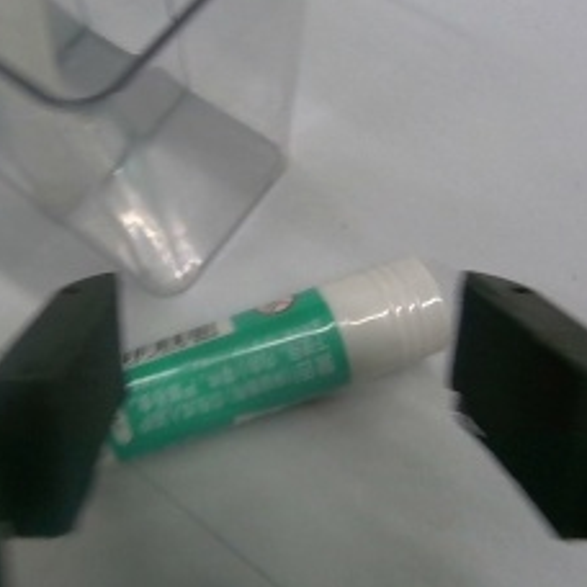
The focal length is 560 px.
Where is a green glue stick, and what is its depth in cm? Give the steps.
Pixel: (261, 361)
Edges: (256, 309), (288, 404)
Apparent size = sqrt((288 - 256)**2 + (404 - 309)**2) = 100 px
Physical size ~ 2.4 cm
Depth = focal length * physical size / apparent size = 560 * 2.4 / 100 = 13.4 cm
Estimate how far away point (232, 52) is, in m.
0.10
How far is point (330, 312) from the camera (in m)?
0.13
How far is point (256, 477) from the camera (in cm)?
13.9
